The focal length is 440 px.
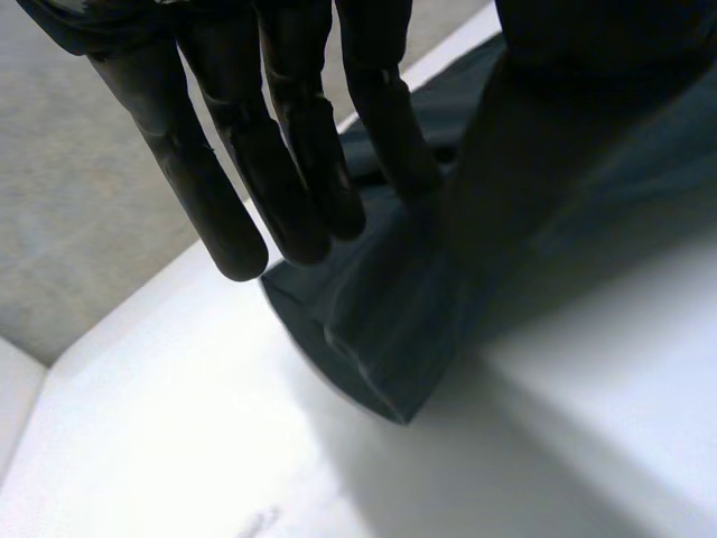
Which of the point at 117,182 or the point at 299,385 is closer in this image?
the point at 299,385

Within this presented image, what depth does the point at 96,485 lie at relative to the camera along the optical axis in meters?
0.327

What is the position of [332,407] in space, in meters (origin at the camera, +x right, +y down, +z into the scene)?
(-0.015, 0.076, 0.248)

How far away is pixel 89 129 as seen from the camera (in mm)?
612

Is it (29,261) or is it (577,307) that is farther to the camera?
(29,261)

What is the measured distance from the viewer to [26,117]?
1.899 ft

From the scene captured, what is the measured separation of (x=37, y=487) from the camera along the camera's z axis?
15.09 inches

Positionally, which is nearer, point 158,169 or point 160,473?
point 160,473

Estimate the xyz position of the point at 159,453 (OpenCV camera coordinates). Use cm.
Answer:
(-14.2, 12.9, 31.1)

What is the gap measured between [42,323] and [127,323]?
17.6cm

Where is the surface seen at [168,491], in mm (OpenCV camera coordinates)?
(-119, 137, 273)

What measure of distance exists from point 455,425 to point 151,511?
0.659 feet

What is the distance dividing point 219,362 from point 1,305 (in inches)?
19.04

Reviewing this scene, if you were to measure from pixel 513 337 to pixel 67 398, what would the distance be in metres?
0.523

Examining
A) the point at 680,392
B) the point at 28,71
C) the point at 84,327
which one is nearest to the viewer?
the point at 680,392

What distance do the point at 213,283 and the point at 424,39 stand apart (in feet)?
1.896

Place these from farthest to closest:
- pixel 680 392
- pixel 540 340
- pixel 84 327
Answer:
pixel 84 327 > pixel 540 340 > pixel 680 392

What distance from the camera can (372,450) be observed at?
0.688 feet

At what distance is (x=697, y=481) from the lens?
135 millimetres

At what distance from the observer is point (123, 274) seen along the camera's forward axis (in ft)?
2.246

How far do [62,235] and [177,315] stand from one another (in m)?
0.283

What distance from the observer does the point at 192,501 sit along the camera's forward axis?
254mm

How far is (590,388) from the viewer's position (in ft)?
0.571
